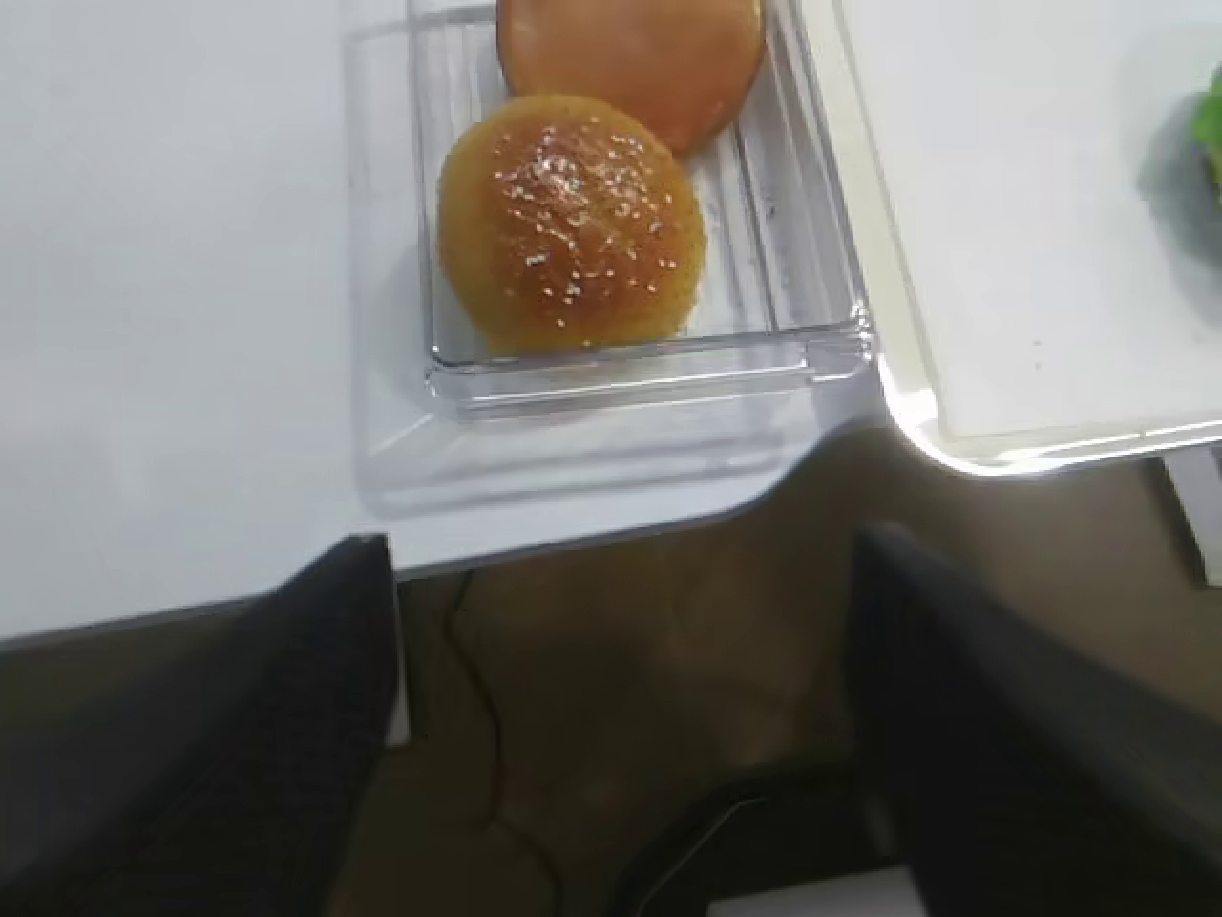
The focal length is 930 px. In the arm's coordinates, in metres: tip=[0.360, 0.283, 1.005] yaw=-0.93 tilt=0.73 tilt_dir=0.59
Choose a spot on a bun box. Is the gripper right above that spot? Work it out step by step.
Bun box: pixel (613, 365)
Where the gripper would land: (572, 750)
Error right in the picture: about 0.007 m
Error up in the picture: about 0.096 m
Picture right, in the arm's axes = (cos(yaw), sin(yaw)) = (cos(-0.93), sin(-0.93)) = (0.598, -0.802)
Picture up, in the arm's axes = (-sin(yaw), cos(yaw)) = (0.802, 0.598)
Move = error right * picture right + error up * picture up = 0.007 * (0.598, -0.802) + 0.096 * (0.802, 0.598) = (0.081, 0.052) m
New position = tip + move = (0.360, 0.283) + (0.081, 0.052) = (0.441, 0.335) m
Distance to move = sqrt(0.081^2 + 0.052^2) = 0.096 m
Lined up (within 0.02 m)? 0.096 >= 0.02, so no
